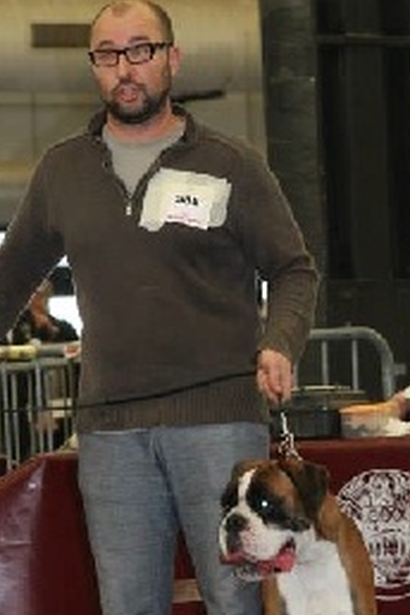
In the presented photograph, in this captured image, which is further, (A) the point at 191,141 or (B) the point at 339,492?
(B) the point at 339,492

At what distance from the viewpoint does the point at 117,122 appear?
8.45 meters

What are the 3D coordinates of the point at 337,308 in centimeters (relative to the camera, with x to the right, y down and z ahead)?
(46, 0, 1500)

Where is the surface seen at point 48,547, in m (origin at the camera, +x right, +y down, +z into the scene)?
(-0.42, 0.64, 11.50)

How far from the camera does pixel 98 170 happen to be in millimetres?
8451

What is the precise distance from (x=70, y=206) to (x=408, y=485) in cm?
303

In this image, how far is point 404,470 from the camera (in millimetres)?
11328

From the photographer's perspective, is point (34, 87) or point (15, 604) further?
point (34, 87)

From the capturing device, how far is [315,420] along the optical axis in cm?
1155

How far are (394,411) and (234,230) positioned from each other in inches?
137

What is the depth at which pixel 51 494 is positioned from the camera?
37.6 ft

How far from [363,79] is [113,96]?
666 centimetres

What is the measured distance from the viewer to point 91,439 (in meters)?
8.53

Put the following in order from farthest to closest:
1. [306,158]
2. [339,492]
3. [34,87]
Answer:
[34,87], [306,158], [339,492]

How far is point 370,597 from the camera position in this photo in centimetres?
844

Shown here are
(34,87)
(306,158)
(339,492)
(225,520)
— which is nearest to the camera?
(225,520)

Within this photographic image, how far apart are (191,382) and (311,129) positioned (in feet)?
21.7

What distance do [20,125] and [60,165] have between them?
21.1 meters

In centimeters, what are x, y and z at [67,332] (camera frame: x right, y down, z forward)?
(-63, 11, 1977)

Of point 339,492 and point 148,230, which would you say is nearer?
point 148,230

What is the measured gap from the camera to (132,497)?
27.8 feet

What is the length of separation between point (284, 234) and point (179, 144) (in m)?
0.27

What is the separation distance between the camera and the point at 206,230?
831 centimetres
